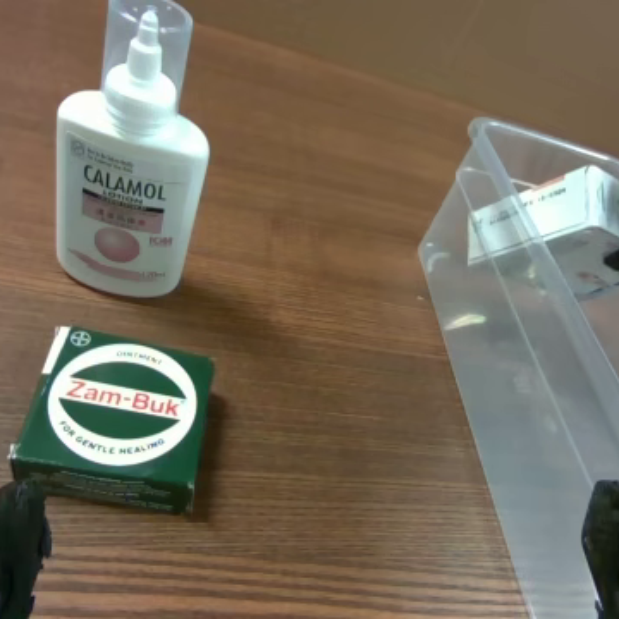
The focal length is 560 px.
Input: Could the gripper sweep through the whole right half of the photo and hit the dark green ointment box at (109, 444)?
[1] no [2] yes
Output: [1]
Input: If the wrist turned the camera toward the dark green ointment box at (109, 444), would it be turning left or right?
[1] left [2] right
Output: [1]
